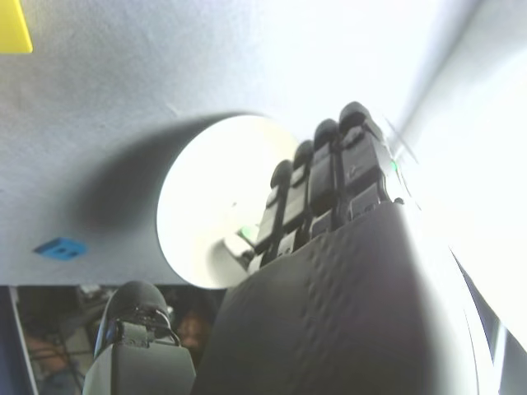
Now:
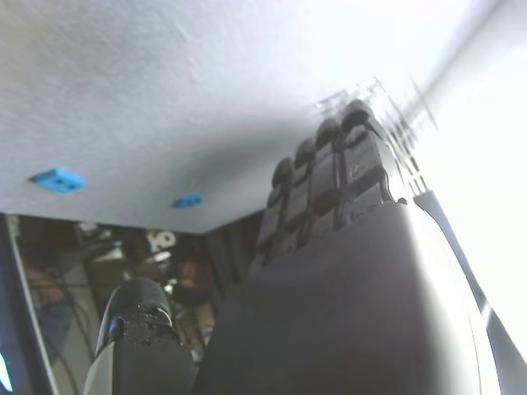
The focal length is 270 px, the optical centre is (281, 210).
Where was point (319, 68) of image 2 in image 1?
[298, 122]
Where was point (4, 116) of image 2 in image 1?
[11, 197]
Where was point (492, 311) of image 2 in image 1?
[508, 334]
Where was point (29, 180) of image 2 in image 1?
[33, 251]
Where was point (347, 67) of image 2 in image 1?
[324, 117]
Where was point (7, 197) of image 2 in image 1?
[12, 270]
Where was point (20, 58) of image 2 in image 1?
[27, 147]
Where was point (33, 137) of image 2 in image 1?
[38, 212]
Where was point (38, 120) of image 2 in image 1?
[42, 197]
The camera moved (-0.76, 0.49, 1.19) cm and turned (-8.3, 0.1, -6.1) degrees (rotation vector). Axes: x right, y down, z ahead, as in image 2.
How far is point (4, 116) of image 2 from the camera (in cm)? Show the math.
Match in image 1: (11, 197)
Lens distortion: too large to triangulate
Depth ≈ 18.1 cm
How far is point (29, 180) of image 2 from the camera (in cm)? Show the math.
Match in image 1: (33, 251)
Lens distortion: small
Corrected for the turn = (33, 251) rotated by (8.3, -0.1, 6.1) degrees = (32, 185)
Shift in y = 185 - 180 = 5 px, too small to triangulate
Depth ≈ 26.0 cm
